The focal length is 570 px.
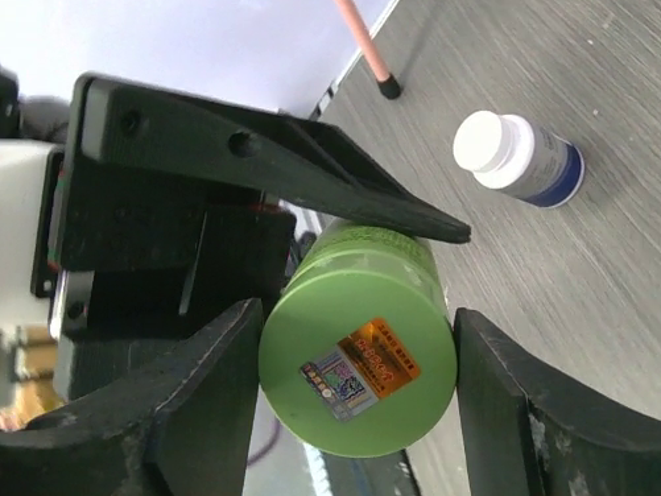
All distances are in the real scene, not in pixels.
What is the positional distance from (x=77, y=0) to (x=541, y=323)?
0.570 meters

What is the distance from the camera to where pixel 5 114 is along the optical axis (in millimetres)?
224

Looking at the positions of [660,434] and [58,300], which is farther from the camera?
[58,300]

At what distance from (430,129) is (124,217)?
1.273 ft

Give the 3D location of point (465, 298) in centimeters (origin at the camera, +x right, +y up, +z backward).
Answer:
(10.9, -4.1, -45.4)

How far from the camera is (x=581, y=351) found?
0.364 meters

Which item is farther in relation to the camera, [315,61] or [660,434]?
[315,61]

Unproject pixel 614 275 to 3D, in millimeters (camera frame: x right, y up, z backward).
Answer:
(183, -17, -354)

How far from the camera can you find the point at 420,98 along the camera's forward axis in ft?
1.803

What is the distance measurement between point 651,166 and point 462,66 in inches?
8.41

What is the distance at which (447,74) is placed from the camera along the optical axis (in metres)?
0.522

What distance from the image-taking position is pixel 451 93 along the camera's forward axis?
1.684 feet

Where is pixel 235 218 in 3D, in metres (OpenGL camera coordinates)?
(-0.036, 0.011, -0.221)

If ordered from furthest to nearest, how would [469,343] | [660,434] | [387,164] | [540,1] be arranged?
1. [387,164]
2. [540,1]
3. [469,343]
4. [660,434]

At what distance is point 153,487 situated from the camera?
0.075 meters

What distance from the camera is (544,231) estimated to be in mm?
404

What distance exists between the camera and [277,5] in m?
0.672

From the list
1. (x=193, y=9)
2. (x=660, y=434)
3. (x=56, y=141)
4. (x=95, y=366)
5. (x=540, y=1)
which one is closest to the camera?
(x=660, y=434)

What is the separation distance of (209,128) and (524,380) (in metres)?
0.122

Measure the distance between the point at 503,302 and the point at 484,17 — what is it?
255 millimetres

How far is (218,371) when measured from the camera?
0.106 metres

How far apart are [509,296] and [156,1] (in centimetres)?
49.8

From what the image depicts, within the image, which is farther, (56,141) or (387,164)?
(387,164)
